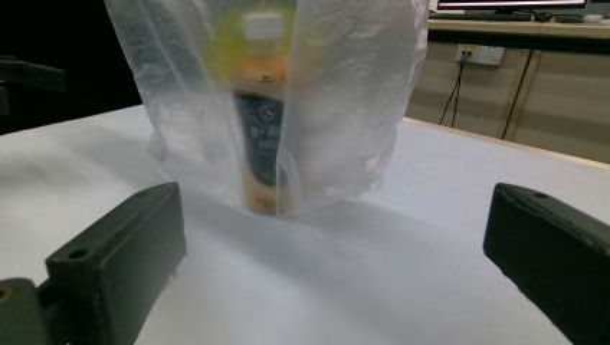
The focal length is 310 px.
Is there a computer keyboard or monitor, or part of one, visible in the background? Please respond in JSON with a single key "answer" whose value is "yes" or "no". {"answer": "yes"}
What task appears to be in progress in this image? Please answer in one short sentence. A gripper appears to be handling or approaching a translucent plastic bag with items in it.
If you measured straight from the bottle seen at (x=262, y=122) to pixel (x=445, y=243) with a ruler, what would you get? 17.5 cm
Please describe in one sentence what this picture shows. The picture shows two dark gripper fingers in front of a translucent plastic bag, with a bottle and something yellow-green seen through it, above a white tabletop in an indoor workspace.
